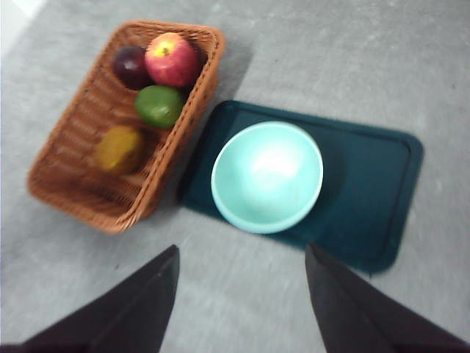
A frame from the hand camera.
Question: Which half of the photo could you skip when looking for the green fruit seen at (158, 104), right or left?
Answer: right

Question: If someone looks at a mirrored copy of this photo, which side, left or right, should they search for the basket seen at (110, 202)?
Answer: right

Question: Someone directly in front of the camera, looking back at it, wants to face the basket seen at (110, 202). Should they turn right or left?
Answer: right

